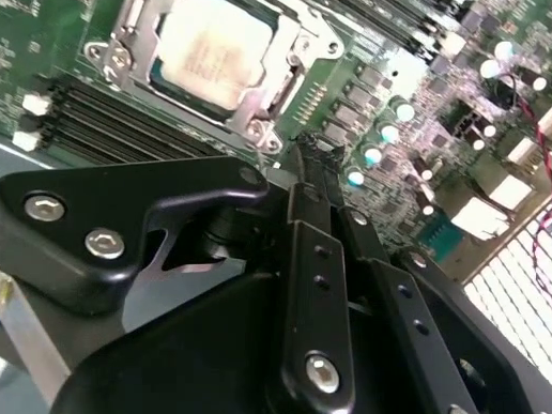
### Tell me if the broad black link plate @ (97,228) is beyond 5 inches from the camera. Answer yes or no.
No.

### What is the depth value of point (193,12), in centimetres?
17.6 centimetres.

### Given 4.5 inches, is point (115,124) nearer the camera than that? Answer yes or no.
No.

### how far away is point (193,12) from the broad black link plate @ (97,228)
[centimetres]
Roughly 13.3 centimetres.

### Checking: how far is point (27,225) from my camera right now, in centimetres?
Its depth is about 6.7 centimetres.

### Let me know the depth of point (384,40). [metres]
It's 0.188 metres away.

